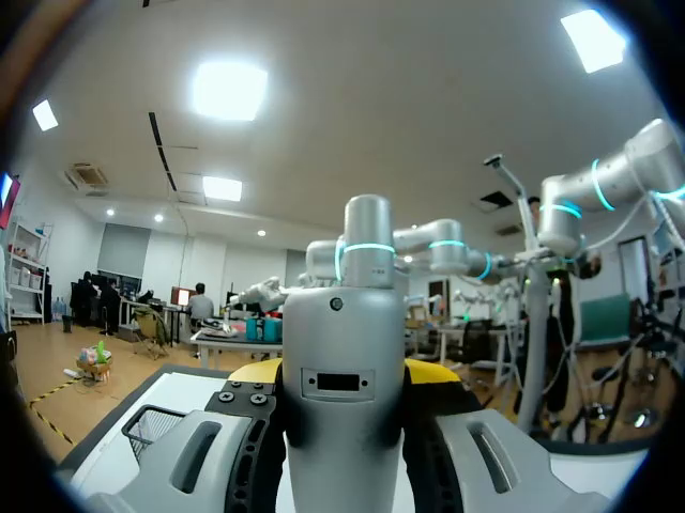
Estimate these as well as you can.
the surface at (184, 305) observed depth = 358.1cm
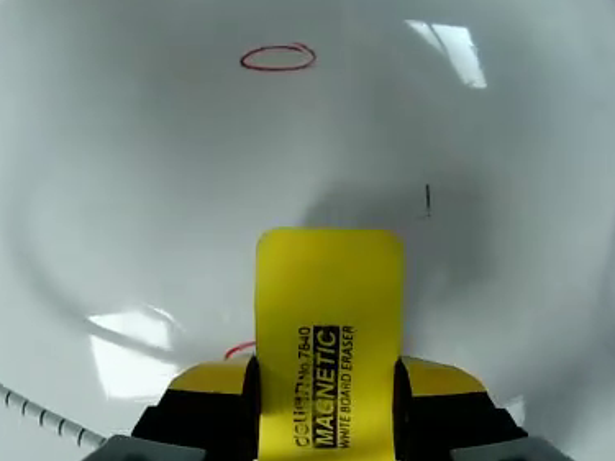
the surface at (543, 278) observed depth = 18.5cm
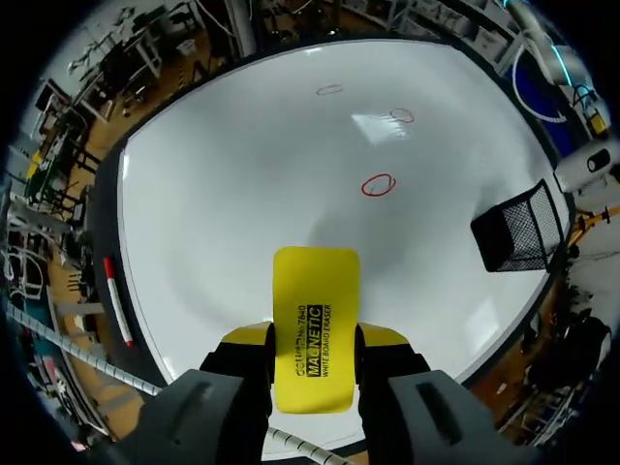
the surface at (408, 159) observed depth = 21.2cm
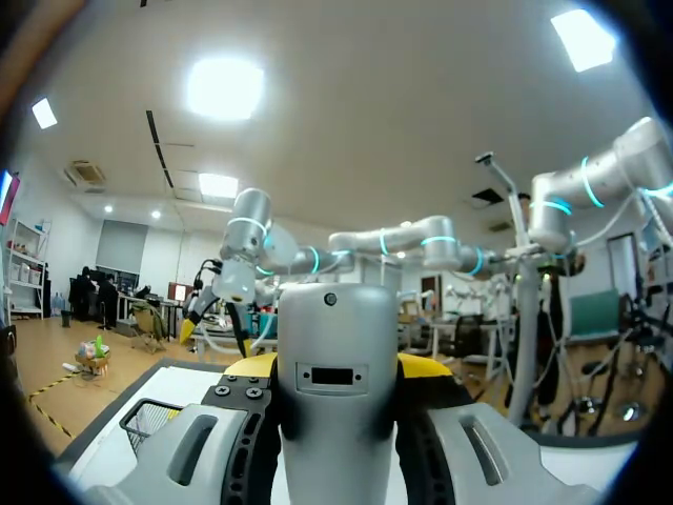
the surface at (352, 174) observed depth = 269.3cm
